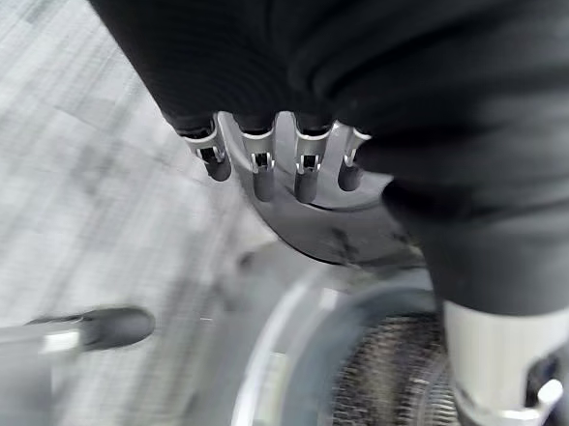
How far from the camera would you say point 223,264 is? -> 63.1 centimeters
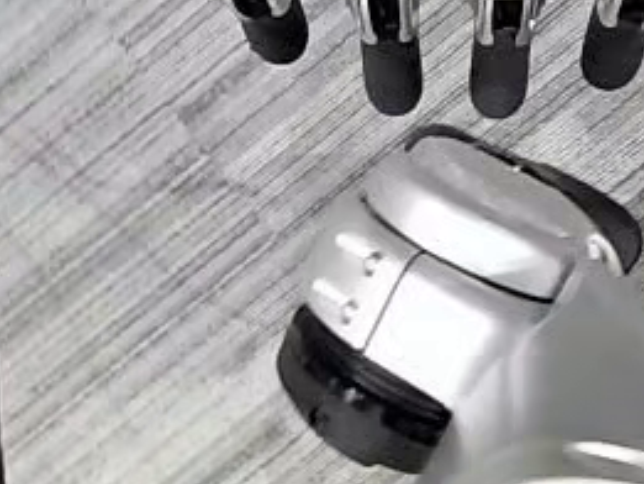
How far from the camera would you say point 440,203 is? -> 26.7 centimeters
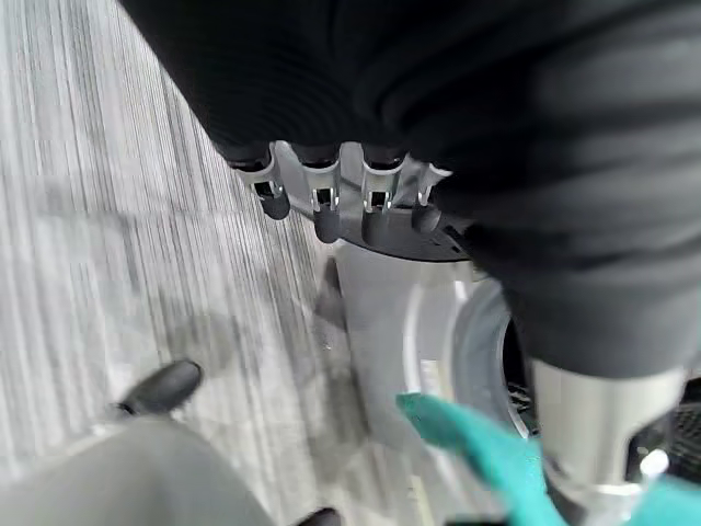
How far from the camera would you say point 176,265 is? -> 54.4 centimeters
